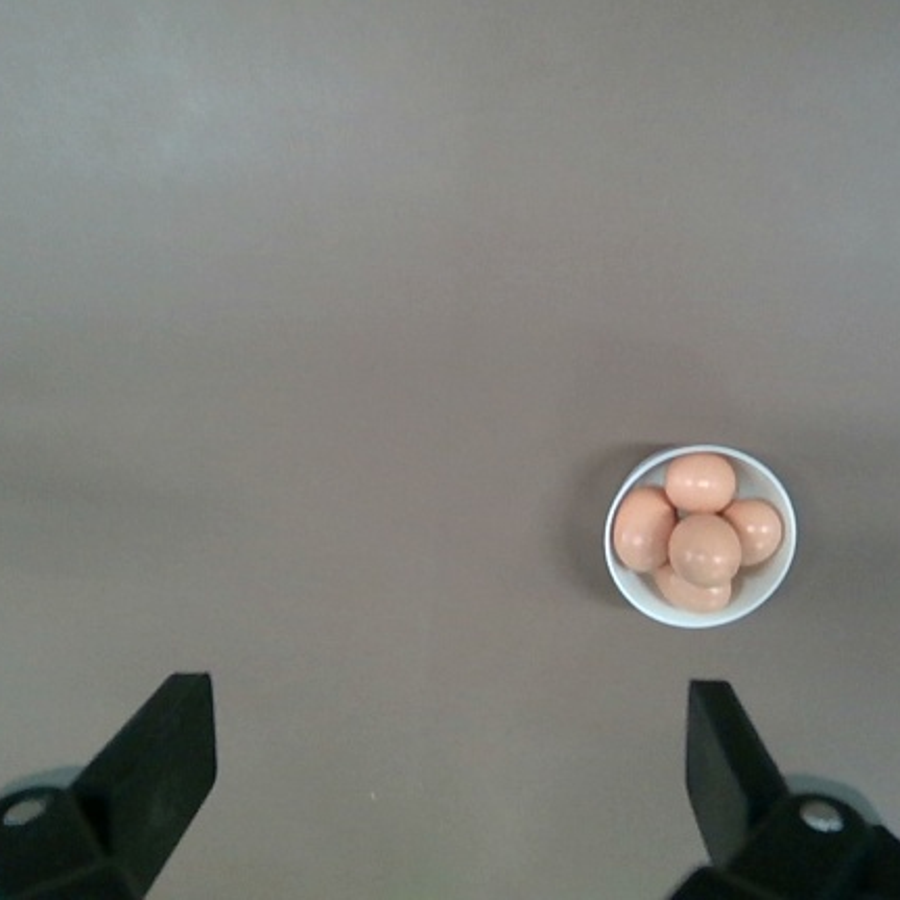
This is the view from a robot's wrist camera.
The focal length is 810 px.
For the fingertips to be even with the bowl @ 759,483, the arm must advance 34.5 centimetres.
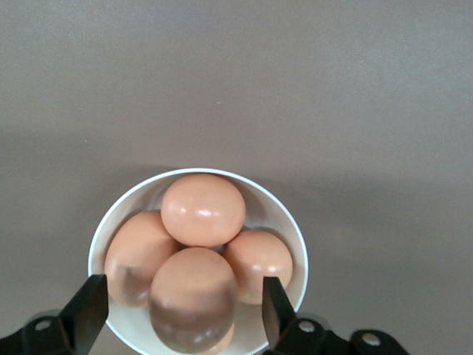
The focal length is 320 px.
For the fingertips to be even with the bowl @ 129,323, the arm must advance 1.6 centimetres.
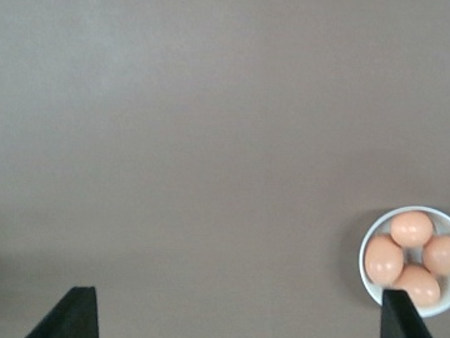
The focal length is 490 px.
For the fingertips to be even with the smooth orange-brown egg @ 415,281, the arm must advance 32.6 centimetres.
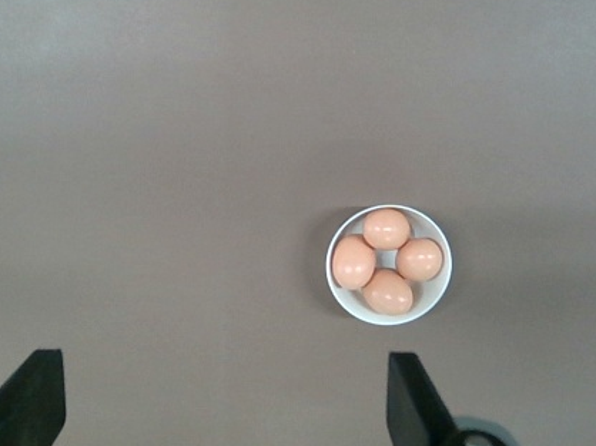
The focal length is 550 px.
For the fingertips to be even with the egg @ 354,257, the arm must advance 35.2 centimetres.
